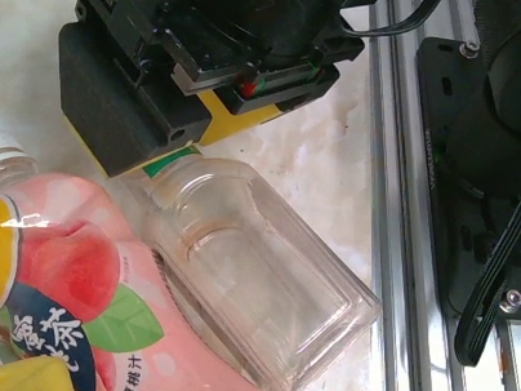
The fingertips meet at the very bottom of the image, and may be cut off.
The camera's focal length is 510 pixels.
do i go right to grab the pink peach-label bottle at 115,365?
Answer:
No
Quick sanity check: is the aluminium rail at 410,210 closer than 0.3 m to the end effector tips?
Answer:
Yes
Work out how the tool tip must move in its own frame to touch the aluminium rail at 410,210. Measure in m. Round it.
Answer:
Right: 0.06 m, down: 0.07 m, forward: 0.20 m.
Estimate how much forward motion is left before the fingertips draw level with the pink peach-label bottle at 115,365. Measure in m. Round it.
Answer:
Approximately 0.06 m.
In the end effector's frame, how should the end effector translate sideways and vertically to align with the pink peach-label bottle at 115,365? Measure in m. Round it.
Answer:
Left: 0.07 m, down: 0.06 m.
